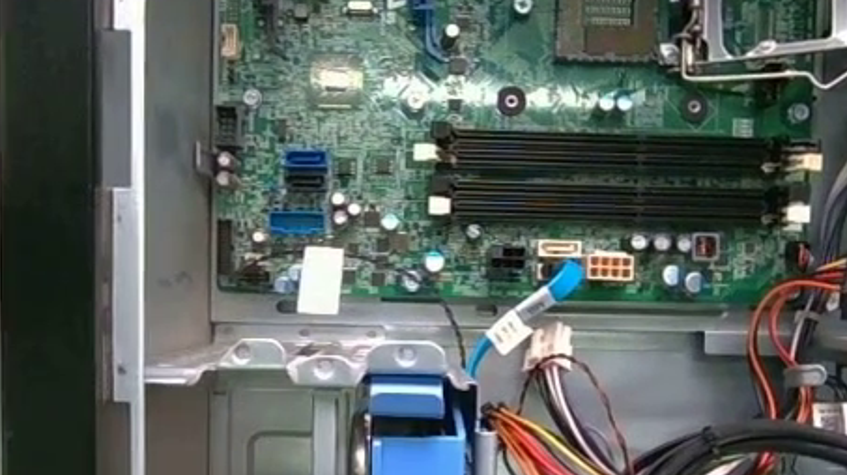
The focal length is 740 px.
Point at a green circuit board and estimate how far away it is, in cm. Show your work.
Pixel: (333, 73)
Edge pixels: (218, 83), (810, 96)
Size in the image = sqrt((810 - 218)^2 + (96 - 83)^2) = 592 px
Actual size: about 24.4 cm
Distance from the camera = focal length * actual size / size in the image = 740 * 24.4 / 592 = 30.5 cm
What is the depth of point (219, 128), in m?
0.295
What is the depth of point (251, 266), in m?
0.301
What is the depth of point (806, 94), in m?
0.303
